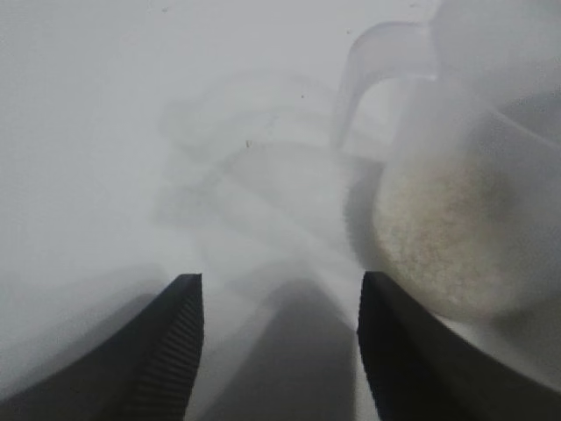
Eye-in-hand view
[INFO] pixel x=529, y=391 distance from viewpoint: 6.7 centimetres
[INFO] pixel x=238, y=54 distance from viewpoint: 21.3 centimetres
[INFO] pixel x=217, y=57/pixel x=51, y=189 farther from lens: pixel x=217, y=57
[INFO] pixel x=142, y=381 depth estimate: 7.4 centimetres
